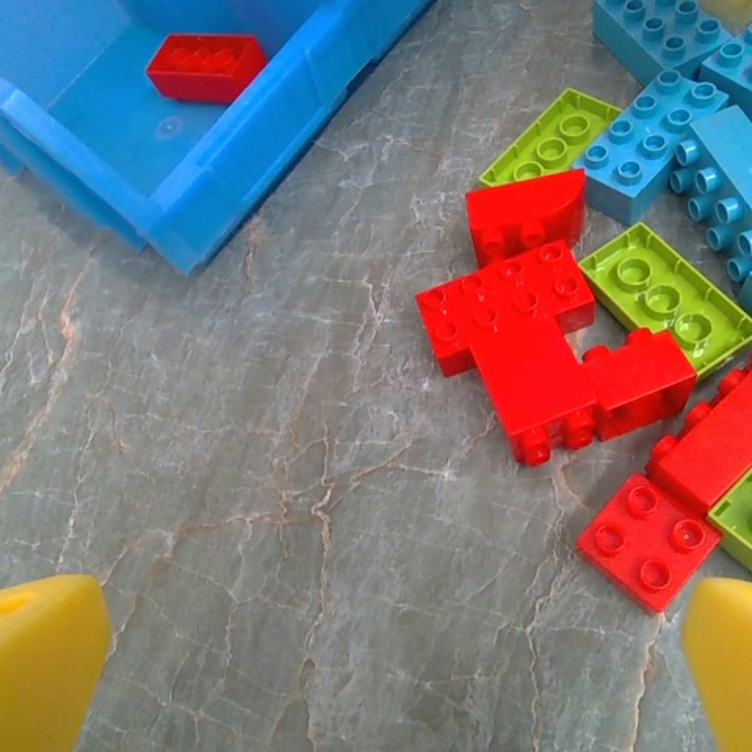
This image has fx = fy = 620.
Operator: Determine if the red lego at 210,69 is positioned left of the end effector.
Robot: Yes.
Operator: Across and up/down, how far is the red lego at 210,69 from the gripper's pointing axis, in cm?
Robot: left by 10.6, then up by 7.8
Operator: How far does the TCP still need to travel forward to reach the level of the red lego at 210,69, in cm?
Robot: 31.9
